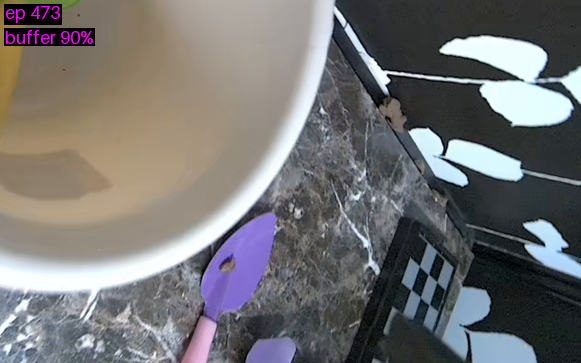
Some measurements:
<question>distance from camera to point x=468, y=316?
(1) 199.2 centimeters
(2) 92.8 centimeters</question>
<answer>2</answer>
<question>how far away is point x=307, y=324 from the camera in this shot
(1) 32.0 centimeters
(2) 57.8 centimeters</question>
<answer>2</answer>
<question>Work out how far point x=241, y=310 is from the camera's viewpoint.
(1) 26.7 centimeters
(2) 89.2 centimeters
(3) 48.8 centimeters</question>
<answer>3</answer>
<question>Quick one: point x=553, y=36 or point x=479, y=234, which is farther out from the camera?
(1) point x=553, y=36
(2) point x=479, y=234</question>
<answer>2</answer>
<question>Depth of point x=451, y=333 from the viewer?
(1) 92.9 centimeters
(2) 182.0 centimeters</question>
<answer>1</answer>
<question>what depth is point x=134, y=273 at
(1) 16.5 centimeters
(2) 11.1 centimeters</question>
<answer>1</answer>
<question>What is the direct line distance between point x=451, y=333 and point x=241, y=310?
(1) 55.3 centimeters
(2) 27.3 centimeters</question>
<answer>1</answer>
